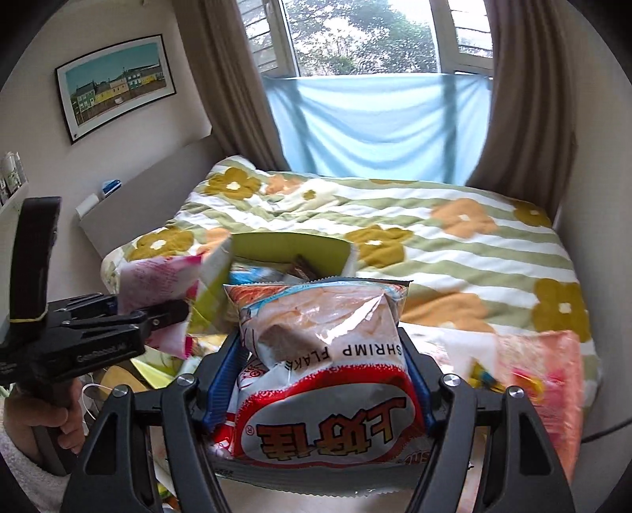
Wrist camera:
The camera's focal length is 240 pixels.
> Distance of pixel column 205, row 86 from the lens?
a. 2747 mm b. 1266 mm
b
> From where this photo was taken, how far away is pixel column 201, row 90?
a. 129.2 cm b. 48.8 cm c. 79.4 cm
a
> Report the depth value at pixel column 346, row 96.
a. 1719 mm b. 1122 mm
b
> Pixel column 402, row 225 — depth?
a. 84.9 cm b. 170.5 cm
a
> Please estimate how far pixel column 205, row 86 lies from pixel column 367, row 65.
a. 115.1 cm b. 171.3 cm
a
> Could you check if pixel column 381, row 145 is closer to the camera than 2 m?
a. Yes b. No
a
